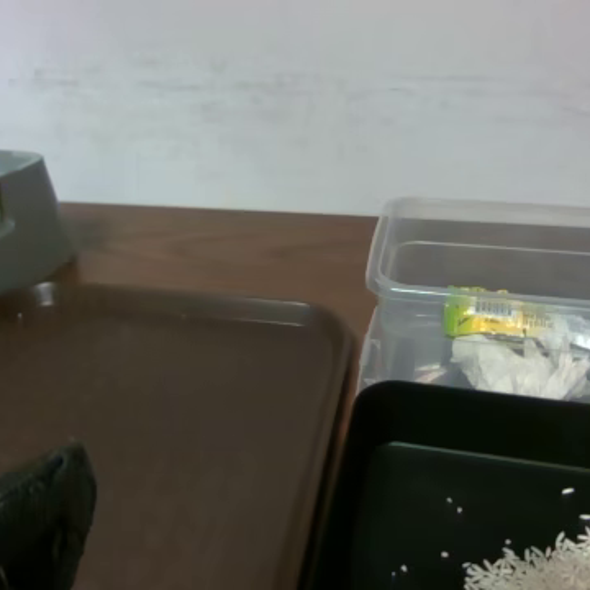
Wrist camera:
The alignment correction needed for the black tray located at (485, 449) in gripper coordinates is 8.2 centimeters right and 14.3 centimeters down.
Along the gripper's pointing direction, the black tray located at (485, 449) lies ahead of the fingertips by 17.6 centimeters.
